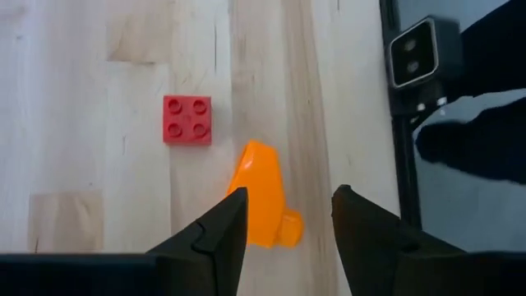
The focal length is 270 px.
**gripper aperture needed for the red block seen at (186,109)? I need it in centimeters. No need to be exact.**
3 cm

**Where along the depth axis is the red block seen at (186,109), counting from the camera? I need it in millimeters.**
180 mm

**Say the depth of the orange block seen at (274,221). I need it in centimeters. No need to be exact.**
17 cm

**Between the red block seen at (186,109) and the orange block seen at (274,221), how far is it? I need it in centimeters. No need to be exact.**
9 cm

